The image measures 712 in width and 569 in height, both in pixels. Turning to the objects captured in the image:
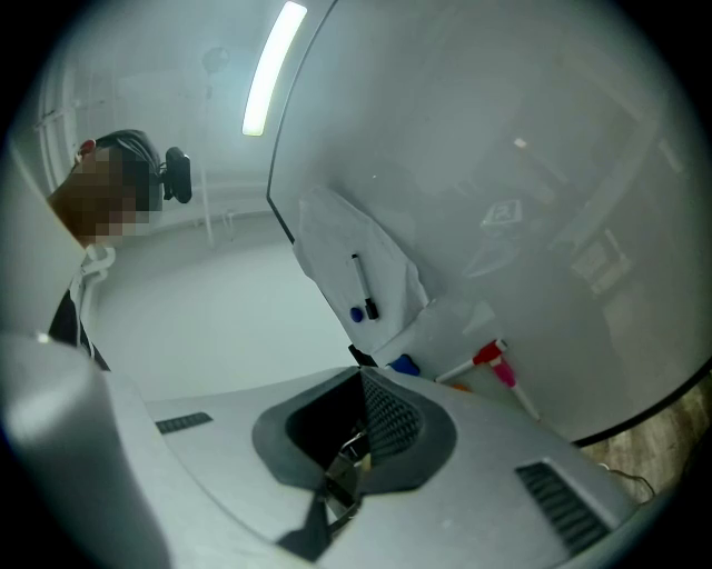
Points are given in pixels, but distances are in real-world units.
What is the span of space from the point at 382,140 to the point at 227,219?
2308 millimetres

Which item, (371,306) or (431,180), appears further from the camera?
(371,306)

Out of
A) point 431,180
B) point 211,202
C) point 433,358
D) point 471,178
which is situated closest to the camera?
point 471,178

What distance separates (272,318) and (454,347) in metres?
1.767

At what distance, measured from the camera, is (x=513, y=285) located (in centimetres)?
12.6

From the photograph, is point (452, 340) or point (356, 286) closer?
point (452, 340)

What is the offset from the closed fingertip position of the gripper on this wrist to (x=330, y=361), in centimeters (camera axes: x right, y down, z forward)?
(-26.9, 75.2, 153.1)

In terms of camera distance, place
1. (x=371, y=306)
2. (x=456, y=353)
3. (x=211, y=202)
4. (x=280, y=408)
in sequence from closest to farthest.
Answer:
(x=280, y=408)
(x=456, y=353)
(x=371, y=306)
(x=211, y=202)

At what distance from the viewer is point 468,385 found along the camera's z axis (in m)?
0.177

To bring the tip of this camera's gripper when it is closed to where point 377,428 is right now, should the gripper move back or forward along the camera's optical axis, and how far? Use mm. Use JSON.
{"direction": "back", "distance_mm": 27}

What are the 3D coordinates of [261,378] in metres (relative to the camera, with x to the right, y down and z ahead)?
(-0.852, 0.843, 1.267)

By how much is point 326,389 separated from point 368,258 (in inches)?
7.94

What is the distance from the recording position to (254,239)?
2.014 meters

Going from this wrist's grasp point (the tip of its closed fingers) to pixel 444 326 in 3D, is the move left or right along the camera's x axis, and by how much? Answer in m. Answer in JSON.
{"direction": "right", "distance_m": 0.114}

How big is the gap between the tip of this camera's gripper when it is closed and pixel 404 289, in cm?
13.4

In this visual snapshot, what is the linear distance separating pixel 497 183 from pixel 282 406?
0.224 m

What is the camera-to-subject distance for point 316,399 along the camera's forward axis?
69 millimetres

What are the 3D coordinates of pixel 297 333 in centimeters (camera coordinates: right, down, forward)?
(-61.9, 51.6, 164.4)

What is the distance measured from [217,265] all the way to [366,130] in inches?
84.63

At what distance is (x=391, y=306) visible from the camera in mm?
243

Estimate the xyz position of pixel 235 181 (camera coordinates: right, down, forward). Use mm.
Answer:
(-1570, -1317, 1681)

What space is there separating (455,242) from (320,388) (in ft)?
0.579

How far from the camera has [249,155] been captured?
1598 mm

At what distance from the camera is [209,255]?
1.610 meters

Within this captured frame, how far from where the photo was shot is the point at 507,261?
0.414ft

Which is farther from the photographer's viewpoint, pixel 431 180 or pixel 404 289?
pixel 404 289

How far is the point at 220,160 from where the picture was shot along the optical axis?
1423 mm
